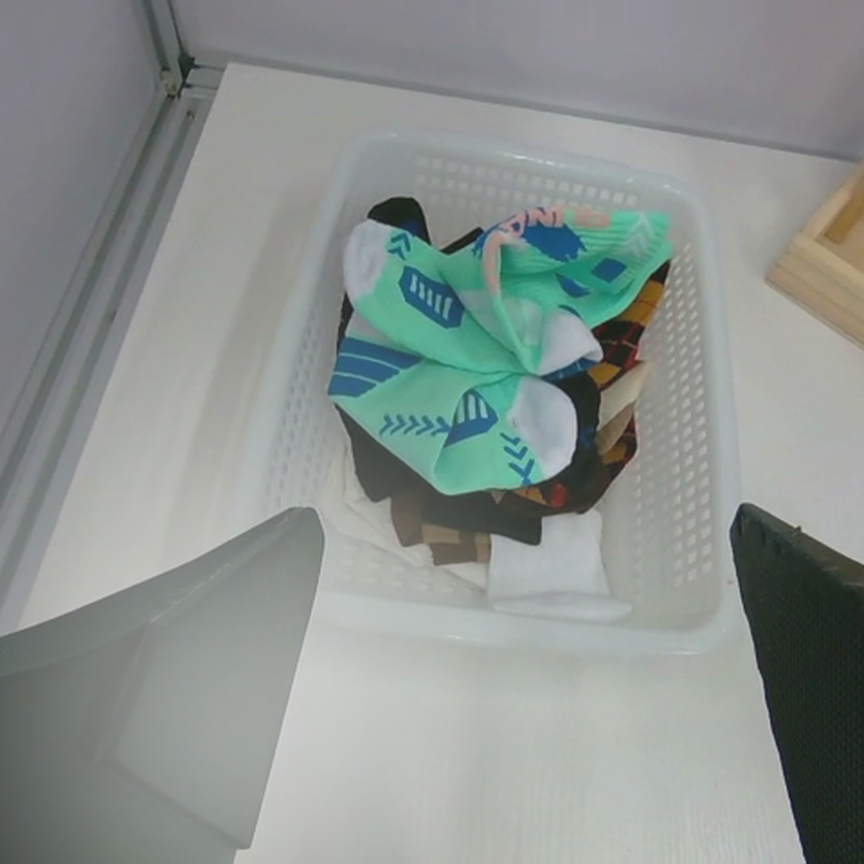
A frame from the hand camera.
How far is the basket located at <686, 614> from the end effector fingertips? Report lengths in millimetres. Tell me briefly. The gap is 258 mm.
